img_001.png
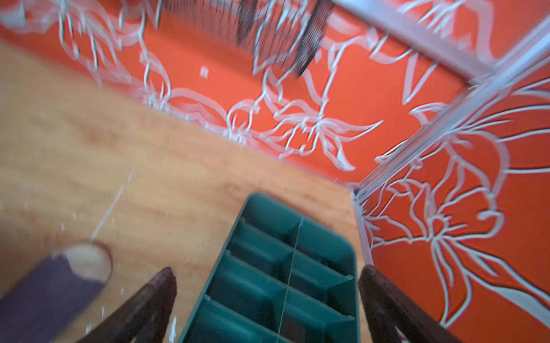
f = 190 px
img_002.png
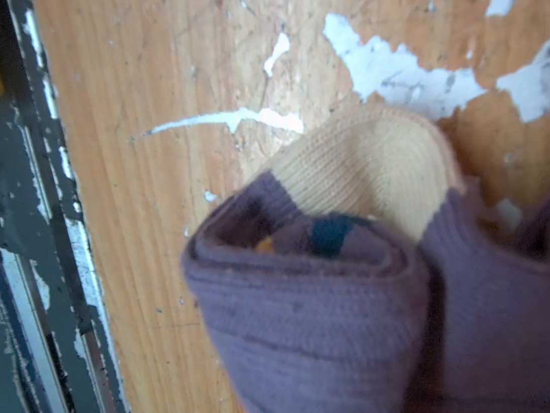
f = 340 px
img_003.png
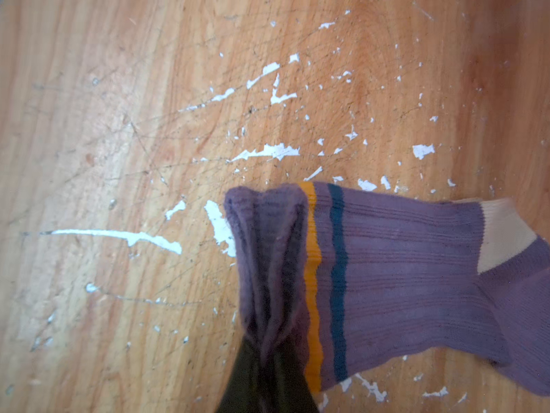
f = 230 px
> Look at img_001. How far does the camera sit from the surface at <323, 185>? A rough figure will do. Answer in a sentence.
It's about 590 mm away.
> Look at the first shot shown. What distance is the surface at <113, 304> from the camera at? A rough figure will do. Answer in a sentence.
It's 270 mm away.
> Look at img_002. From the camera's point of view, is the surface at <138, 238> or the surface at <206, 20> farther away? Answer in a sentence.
The more distant is the surface at <138, 238>.
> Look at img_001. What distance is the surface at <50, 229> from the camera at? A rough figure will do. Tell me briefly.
Maybe 294 mm.
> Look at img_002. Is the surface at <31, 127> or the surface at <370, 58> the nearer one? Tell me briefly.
Going with the surface at <370, 58>.
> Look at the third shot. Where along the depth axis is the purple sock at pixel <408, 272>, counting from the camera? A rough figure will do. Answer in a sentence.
The depth is 150 mm.
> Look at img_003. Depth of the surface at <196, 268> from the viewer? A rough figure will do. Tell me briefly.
About 110 mm.
